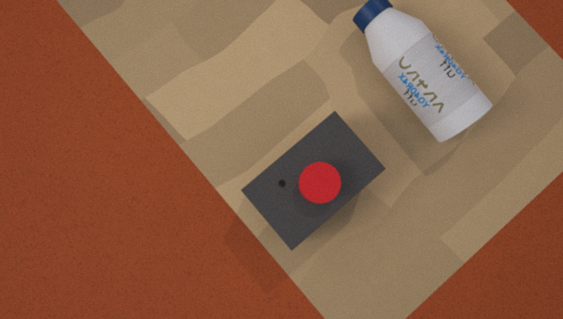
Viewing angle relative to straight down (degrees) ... 6 deg
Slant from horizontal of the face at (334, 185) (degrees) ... 0 deg
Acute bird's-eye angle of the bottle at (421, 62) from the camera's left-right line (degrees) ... 52 deg
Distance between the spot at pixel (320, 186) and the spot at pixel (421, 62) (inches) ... 4.8 inches
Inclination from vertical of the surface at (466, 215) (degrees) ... 90 deg
